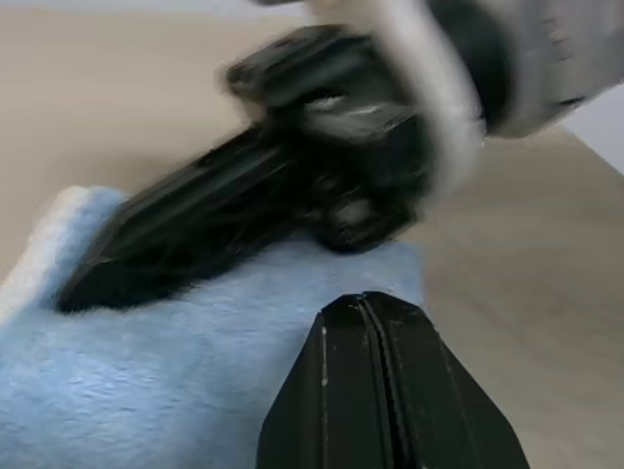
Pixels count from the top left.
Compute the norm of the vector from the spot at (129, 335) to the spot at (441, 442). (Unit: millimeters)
71 mm

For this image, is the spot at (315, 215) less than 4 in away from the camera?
no

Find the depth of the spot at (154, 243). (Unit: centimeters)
11.9 cm

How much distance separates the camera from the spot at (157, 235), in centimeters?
12.0 cm

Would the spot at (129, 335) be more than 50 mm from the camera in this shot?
yes

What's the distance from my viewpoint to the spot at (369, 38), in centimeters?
13.8 cm

